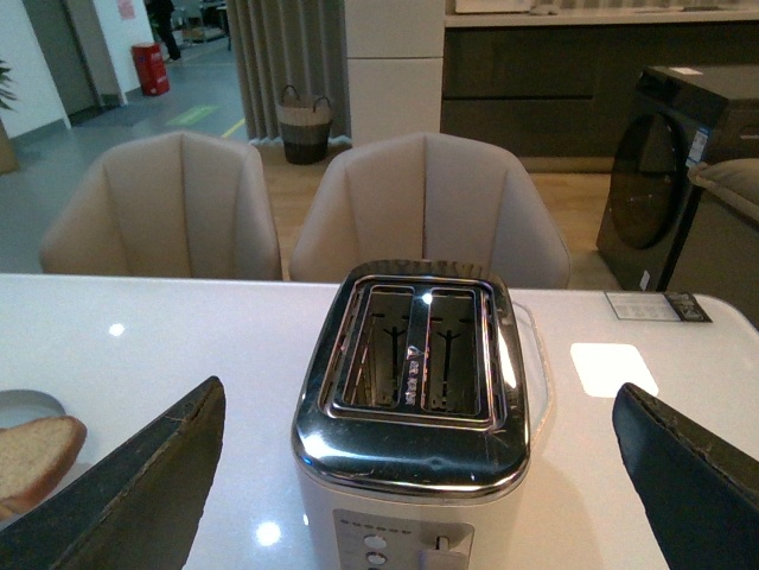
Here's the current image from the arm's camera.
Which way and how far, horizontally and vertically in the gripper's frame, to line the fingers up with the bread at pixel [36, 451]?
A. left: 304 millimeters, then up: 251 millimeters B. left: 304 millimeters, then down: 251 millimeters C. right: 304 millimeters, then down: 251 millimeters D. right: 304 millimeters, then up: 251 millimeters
B
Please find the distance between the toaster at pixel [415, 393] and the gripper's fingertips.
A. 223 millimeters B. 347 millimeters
A
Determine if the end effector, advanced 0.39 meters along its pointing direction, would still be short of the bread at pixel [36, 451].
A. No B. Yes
A
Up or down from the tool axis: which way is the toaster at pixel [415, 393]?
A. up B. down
B
